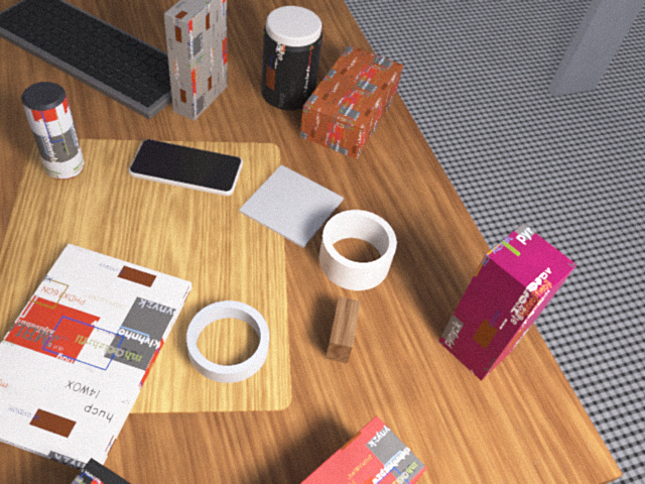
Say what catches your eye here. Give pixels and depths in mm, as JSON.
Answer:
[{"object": "tile", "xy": [291, 206], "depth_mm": 893}, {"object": "phone", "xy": [186, 166], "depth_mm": 911}, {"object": "keyboard", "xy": [89, 51], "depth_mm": 1026}]

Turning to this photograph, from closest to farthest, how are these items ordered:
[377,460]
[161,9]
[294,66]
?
[377,460], [294,66], [161,9]

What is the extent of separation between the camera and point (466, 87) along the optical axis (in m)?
2.567

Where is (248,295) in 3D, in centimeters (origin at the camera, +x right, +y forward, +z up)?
(-9.3, 80.4, -6.8)

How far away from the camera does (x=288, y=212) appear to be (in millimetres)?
886

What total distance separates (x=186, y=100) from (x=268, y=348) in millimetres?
412

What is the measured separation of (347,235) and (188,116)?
31.8cm

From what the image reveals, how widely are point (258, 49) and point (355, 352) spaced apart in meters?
0.585

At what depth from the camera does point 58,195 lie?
34.08 inches

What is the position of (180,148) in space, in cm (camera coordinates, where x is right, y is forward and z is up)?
(-20.6, 93.0, 13.6)

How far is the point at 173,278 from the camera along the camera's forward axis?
0.792 m

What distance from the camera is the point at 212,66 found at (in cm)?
95.8

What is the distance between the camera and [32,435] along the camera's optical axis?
659mm

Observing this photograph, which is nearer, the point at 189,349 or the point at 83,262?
the point at 189,349

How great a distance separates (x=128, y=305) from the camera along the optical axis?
0.762 meters

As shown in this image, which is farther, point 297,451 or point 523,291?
point 297,451

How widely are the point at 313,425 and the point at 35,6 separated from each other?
0.854 meters

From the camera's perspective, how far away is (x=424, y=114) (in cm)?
244.4
